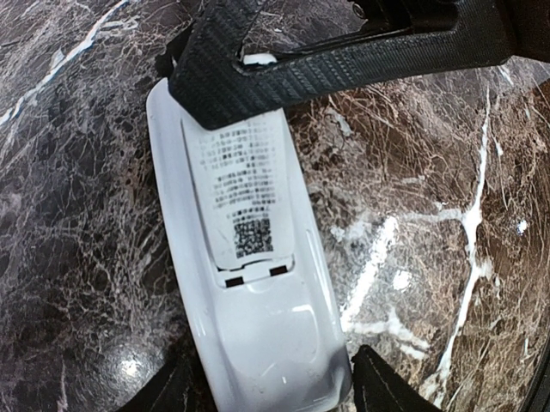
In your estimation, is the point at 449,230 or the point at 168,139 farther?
the point at 449,230

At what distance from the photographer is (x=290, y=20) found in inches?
5.21

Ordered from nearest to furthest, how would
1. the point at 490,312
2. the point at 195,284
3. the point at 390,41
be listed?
the point at 390,41 < the point at 195,284 < the point at 490,312

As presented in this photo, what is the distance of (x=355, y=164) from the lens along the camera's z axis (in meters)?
0.120

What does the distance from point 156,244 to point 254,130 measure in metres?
0.055

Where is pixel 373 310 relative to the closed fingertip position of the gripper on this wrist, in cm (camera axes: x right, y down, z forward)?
(4.0, -1.3, 1.6)

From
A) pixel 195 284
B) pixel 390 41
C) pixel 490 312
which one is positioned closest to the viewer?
pixel 390 41

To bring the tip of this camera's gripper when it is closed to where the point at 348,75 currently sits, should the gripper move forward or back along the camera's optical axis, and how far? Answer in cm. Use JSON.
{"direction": "back", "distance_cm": 3.6}

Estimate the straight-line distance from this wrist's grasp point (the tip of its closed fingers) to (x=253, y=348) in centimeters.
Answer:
1.8

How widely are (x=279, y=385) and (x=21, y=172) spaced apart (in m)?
0.135

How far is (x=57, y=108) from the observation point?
0.107m

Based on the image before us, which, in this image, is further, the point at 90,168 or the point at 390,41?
the point at 90,168

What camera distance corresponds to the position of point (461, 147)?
13.2cm

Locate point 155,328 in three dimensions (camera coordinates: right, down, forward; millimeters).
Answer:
(-41, 44, 97)

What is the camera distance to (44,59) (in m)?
0.110

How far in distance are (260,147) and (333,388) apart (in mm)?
80

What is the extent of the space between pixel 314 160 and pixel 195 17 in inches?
3.75

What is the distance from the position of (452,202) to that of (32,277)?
0.192 metres

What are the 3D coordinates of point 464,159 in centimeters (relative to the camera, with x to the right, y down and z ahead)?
(10.4, -2.5, 13.1)

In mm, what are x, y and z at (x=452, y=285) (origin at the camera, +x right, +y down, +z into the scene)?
(86, 36, 116)

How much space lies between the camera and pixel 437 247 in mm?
118

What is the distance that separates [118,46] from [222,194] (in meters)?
0.101

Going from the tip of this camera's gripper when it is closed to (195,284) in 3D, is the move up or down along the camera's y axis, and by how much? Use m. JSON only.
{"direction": "up", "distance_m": 0.031}

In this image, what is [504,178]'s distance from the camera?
0.134 meters

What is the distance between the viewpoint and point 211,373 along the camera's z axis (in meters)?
0.080

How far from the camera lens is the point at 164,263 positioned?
10.2 cm

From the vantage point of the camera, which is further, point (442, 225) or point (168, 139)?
point (442, 225)
